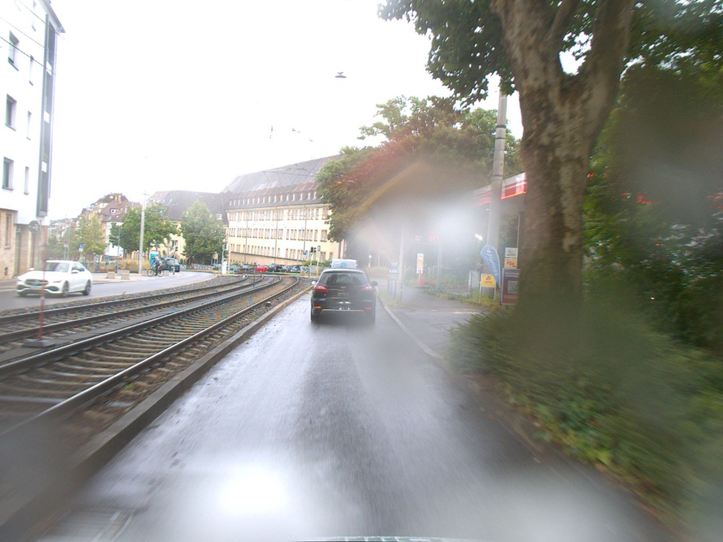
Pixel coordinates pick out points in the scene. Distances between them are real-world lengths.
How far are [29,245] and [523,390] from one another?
43.5 meters

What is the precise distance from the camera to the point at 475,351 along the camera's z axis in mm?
9372

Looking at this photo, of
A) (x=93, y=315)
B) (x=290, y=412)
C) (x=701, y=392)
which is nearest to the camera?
(x=701, y=392)

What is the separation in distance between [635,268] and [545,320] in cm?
775

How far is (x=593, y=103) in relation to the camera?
904cm

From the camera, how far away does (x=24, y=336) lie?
13539mm

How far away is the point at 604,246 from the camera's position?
47.8 ft

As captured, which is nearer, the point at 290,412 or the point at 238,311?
the point at 290,412

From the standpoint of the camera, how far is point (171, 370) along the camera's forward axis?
1047 centimetres

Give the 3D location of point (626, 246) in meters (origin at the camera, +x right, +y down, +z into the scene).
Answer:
(5.24, -0.46, 14.53)

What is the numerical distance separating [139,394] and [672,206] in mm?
9683

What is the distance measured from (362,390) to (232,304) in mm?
18592

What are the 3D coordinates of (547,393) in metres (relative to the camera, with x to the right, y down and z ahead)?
(1.67, 1.05, 6.59)

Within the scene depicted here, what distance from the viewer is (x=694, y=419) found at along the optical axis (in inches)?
179

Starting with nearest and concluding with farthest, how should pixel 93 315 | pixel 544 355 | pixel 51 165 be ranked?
pixel 544 355 → pixel 93 315 → pixel 51 165

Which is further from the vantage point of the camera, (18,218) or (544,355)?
(18,218)

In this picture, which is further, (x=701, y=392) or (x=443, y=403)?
(x=443, y=403)

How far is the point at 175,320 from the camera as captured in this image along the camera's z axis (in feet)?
62.0

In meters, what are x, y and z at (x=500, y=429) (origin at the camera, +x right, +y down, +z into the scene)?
(1.32, 1.44, 6.97)

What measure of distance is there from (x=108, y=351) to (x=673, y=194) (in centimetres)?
1008

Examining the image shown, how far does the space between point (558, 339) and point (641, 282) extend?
8.15 m

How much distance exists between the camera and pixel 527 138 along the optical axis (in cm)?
922

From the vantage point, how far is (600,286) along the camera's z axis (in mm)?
17696
